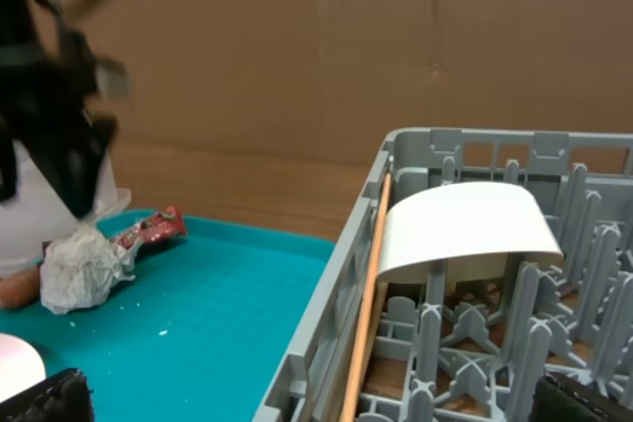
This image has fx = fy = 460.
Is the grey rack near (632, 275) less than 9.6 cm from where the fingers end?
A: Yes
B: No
B
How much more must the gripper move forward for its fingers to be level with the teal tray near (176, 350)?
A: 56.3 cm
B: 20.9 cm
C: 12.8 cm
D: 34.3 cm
B
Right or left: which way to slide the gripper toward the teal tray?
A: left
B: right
A
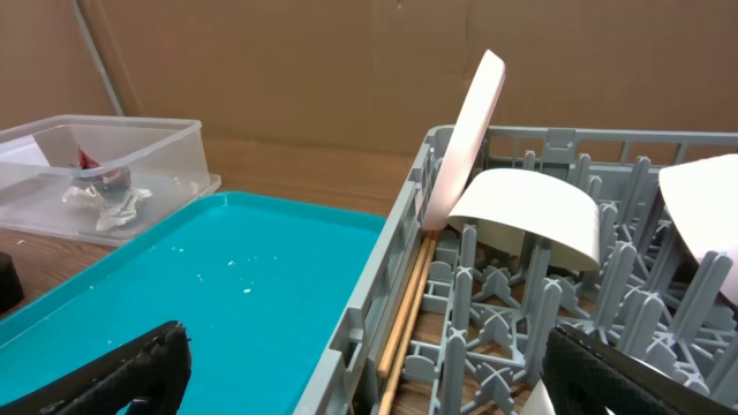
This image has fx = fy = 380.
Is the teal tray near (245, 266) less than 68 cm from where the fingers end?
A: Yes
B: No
A
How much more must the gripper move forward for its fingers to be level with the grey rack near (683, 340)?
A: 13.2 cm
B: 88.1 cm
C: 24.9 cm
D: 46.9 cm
A
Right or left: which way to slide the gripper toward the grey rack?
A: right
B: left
A
